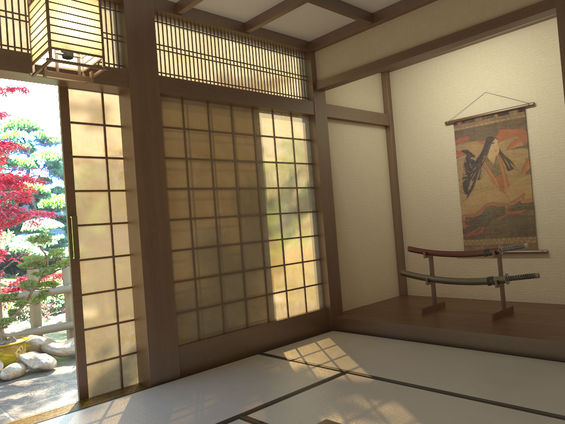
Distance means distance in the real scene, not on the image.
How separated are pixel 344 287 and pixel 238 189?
1725 mm

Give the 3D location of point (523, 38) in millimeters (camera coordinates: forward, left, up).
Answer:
(4919, -2421, 1745)

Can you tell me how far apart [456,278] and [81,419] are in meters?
3.39

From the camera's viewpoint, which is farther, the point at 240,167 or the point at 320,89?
the point at 320,89

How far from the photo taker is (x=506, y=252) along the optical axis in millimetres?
5081

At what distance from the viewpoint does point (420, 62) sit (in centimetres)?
575

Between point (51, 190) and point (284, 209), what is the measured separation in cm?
625

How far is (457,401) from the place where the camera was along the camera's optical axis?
9.44 feet

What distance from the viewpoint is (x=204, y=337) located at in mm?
4069

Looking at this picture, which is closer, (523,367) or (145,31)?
(523,367)

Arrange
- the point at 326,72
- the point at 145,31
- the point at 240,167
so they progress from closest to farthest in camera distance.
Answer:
the point at 145,31 < the point at 240,167 < the point at 326,72

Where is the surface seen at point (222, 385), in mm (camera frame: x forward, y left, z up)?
(3508, 433, -1240)

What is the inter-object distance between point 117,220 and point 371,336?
2517 mm

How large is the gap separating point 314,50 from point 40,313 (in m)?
4.31

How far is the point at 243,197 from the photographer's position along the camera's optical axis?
14.6ft

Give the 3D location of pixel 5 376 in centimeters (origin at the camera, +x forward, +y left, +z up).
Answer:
(441, 249, -148)

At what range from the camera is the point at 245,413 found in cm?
294

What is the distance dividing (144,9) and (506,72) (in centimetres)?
361

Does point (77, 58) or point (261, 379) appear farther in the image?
point (261, 379)

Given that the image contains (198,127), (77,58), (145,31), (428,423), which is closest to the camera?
(77,58)

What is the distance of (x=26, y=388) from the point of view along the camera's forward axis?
417 centimetres

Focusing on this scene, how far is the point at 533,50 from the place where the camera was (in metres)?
4.85

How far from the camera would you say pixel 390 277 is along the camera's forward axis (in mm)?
5914
